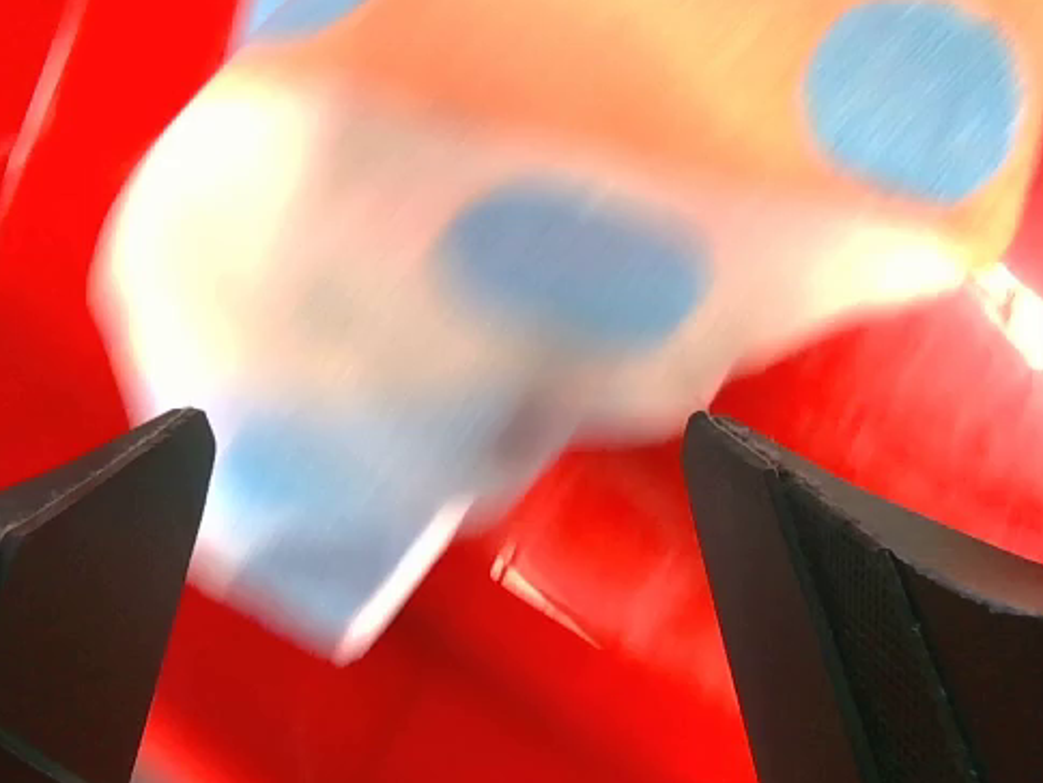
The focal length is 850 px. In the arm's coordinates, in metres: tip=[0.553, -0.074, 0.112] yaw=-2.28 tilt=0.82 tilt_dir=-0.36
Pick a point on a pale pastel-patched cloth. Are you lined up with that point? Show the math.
Pale pastel-patched cloth: pixel (592, 112)
Going straight down, the gripper lands at: (483, 416)
Offset right in the image ≈ 0.020 m
Offset up in the image ≈ 0.059 m
Image right, in the arm's axes = (cos(yaw), sin(yaw)) = (cos(-2.28), sin(-2.28)) = (-0.651, -0.759)
Image up, in the arm's axes = (-sin(yaw), cos(yaw)) = (0.759, -0.651)
Move = offset right * image right + offset up * image up = 0.020 * (-0.651, -0.759) + 0.059 * (0.759, -0.651) = (0.032, -0.054) m
Goal = tip + move = (0.553, -0.074) + (0.032, -0.054) = (0.585, -0.128) m
Distance to move = sqrt(0.032^2 + (-0.054)^2) = 0.063 m
Lined up (within 0.02 m)? 0.063 >= 0.02, so no
